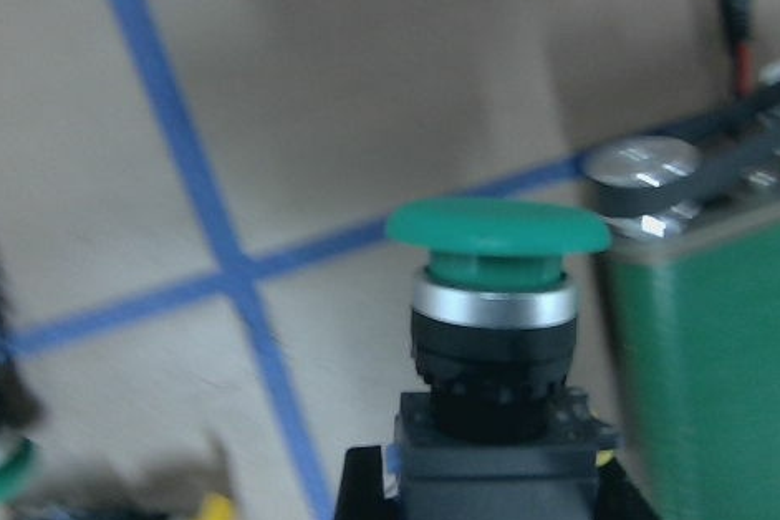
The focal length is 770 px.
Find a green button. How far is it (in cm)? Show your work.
Location: (489, 244)
Endpoints: (392, 237), (588, 252)
Span in the image = sqrt((588 - 392)^2 + (252 - 237)^2) = 197 px
True span: about 3.5 cm
Distance from the camera = focal length * true span / span in the image = 770 * 3.5 / 197 = 13.7 cm
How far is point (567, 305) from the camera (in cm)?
13.5
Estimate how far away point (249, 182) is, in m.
0.25
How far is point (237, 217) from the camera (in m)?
0.25
